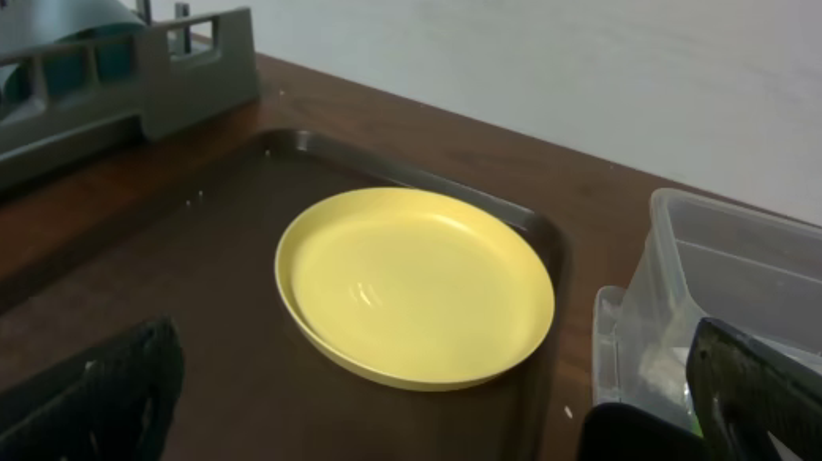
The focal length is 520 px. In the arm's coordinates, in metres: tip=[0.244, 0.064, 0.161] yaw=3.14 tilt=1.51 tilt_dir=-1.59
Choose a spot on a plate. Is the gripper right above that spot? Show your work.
Plate: pixel (413, 280)
Going straight down, the gripper lands: below the image
Gap right in the image ~ 0.012 m
Gap up in the image ~ 0.212 m
Image right, in the arm's axes = (cos(yaw), sin(yaw)) = (cos(3.14), sin(3.14)) = (-1.000, 0.002)
Image up, in the arm's axes = (-sin(yaw), cos(yaw)) = (-0.002, -1.000)
Move = gap right * image right + gap up * image up = 0.012 * (-1.000, 0.002) + 0.212 * (-0.002, -1.000) = (-0.012, -0.212) m
Goal = tip + move = (0.244, 0.064) + (-0.012, -0.212) = (0.232, -0.148) m
Length of the move = sqrt((-0.012)**2 + (-0.212)**2) = 0.212 m
Lined up (within 0.02 m)? 0.212 >= 0.02, so no
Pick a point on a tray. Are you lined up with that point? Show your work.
Tray: pixel (272, 404)
Going straight down, the gripper lands: below the image
Gap right in the image ~ -0.057 m
Gap up in the image ~ 0.106 m
Image right, in the arm's axes = (cos(yaw), sin(yaw)) = (cos(3.14), sin(3.14)) = (-1.000, 0.002)
Image up, in the arm's axes = (-sin(yaw), cos(yaw)) = (-0.002, -1.000)
Move = gap right * image right + gap up * image up = -0.057 * (-1.000, 0.002) + 0.106 * (-0.002, -1.000) = (0.057, -0.106) m
Goal = tip + move = (0.244, 0.064) + (0.057, -0.106) = (0.301, -0.042) m
Length of the move = sqrt(0.057**2 + (-0.106)**2) = 0.120 m
Lined up (within 0.02 m)? 0.120 >= 0.02, so no
